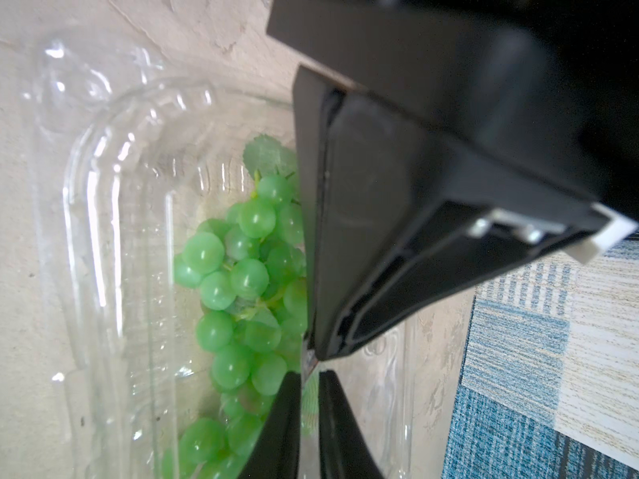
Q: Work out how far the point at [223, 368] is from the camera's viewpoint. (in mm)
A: Approximately 139 mm
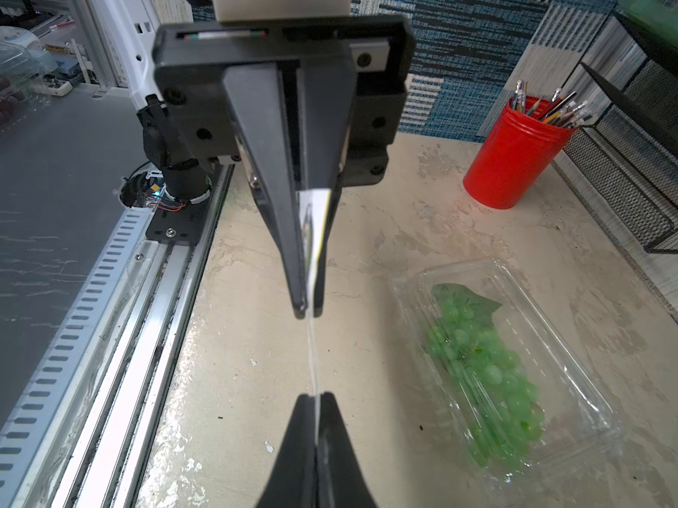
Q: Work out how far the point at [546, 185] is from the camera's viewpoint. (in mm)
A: Approximately 658 mm
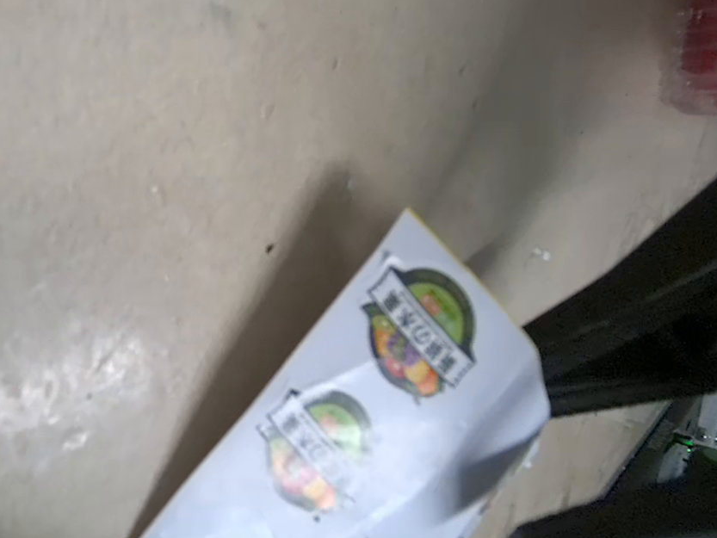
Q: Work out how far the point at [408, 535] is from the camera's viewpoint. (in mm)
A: Approximately 111 mm
